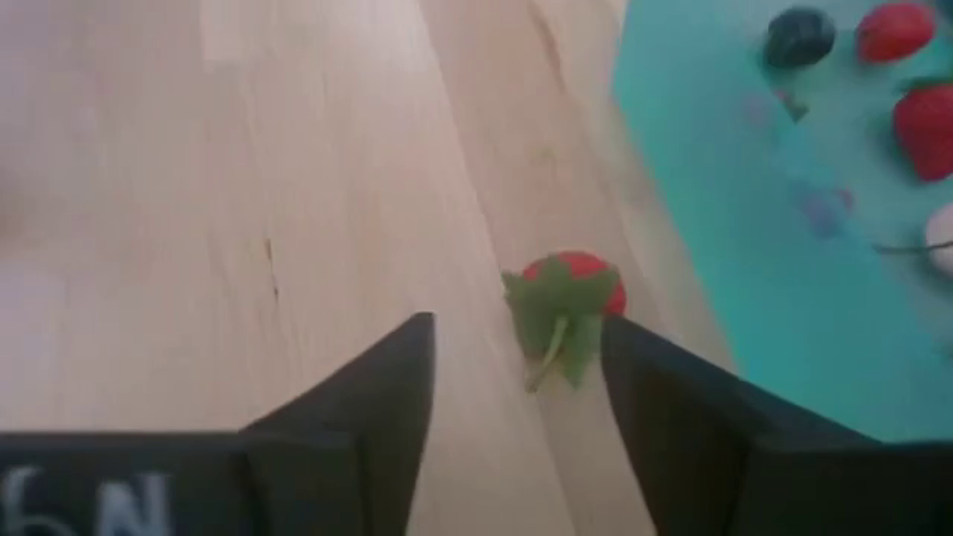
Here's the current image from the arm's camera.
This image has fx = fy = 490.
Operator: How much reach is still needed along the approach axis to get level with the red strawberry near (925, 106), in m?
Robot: 0.091
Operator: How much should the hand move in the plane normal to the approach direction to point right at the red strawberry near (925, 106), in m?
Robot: right 0.155, up 0.049
